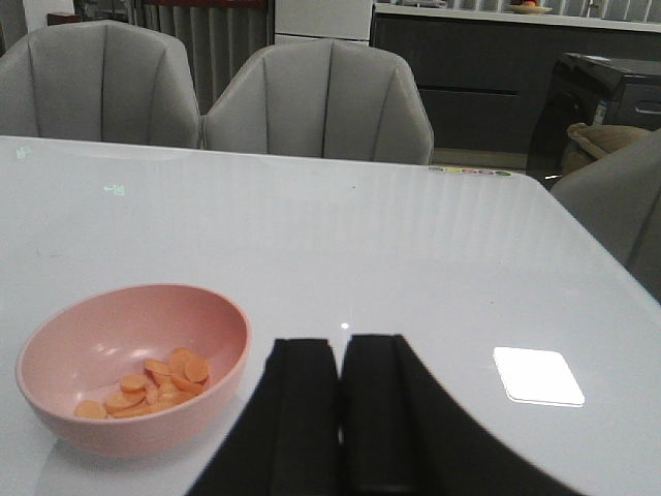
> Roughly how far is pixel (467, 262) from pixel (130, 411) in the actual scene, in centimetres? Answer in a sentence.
In the real scene, pixel (467, 262) and pixel (130, 411) are separated by 37.6 cm, point to point.
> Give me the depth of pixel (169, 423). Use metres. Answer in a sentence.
Along the camera's viewing axis, pixel (169, 423) is 0.275 m out.
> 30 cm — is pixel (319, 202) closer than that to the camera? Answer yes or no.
no
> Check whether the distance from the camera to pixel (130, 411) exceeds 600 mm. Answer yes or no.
no
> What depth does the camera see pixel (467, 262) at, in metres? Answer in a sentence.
The estimated depth of pixel (467, 262) from the camera is 0.564 m.
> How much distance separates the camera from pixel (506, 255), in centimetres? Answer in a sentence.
Pixel (506, 255) appears at a camera distance of 58.6 cm.
